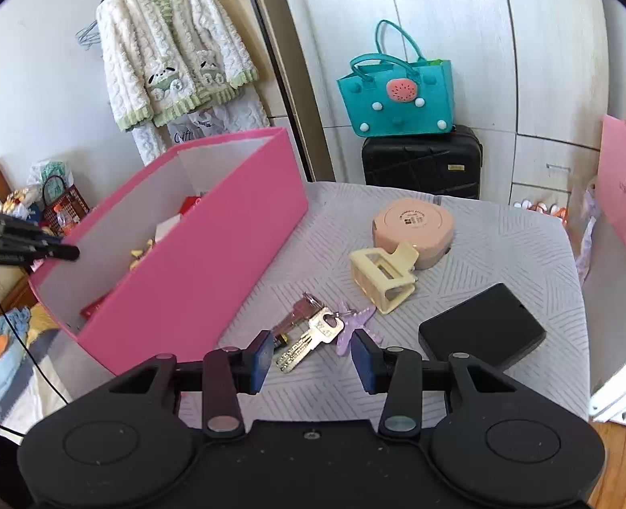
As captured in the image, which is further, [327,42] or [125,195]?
[327,42]

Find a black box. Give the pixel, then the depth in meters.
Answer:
(482,327), 0.186 meters

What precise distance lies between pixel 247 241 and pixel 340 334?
118mm

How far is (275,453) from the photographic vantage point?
4.8 cm

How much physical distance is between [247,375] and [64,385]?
1.120ft

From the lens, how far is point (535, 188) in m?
0.857

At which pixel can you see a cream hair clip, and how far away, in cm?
(384,275), 22.9 cm

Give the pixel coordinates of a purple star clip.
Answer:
[355, 323]

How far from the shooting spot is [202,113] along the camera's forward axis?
4.129 feet

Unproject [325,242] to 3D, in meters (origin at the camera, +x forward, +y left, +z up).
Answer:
(0.320, -0.013, 0.012)

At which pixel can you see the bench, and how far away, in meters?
[496,249], 0.256 meters

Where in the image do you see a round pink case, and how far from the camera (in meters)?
[412, 229], 0.266 meters

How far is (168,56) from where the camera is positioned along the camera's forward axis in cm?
78.8

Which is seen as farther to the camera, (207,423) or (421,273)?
(421,273)

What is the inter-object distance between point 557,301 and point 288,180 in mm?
299

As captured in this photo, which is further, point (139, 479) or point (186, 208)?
point (186, 208)

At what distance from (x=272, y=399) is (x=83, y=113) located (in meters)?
1.656

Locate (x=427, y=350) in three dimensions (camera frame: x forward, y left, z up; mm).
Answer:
(194, -82, -67)

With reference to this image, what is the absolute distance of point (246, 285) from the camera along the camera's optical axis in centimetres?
27.5

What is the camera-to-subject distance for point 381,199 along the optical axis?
0.351 meters

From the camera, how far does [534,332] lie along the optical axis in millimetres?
169

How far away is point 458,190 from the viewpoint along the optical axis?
796 millimetres
